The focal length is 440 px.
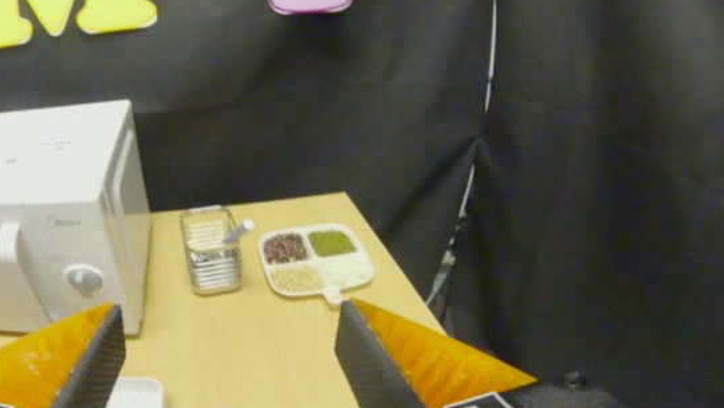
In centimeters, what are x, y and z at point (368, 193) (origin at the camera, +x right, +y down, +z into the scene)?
(1.4, -2.5, 97.0)

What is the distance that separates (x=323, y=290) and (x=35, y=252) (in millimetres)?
378

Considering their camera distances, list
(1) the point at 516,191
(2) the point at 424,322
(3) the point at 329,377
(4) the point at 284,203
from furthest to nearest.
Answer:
(1) the point at 516,191 > (4) the point at 284,203 > (2) the point at 424,322 > (3) the point at 329,377

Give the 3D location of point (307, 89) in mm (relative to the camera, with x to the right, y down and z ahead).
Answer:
(-99, -250, 791)

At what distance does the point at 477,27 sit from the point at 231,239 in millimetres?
718

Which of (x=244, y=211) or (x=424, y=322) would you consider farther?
(x=244, y=211)

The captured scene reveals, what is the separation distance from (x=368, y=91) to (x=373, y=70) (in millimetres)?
51

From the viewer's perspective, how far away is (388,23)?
78.1cm

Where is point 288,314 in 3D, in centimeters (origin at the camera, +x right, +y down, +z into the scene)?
(-9.0, 17.1, 55.6)

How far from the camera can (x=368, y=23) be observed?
0.766 meters

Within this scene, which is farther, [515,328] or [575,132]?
[515,328]

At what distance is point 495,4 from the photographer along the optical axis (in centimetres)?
80.8

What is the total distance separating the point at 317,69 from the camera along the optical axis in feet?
2.551

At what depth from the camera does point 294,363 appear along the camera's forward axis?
0.489 metres

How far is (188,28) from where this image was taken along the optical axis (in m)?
0.647

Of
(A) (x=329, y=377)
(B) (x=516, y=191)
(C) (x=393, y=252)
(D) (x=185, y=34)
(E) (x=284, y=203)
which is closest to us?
(A) (x=329, y=377)

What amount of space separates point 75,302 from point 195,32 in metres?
0.554

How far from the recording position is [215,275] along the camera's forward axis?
1.850ft

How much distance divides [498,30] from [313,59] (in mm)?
422

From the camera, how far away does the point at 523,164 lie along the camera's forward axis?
2.890 feet

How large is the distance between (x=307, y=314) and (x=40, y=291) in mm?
342

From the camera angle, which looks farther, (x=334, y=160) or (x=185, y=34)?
(x=334, y=160)

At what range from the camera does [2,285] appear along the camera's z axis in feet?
1.136
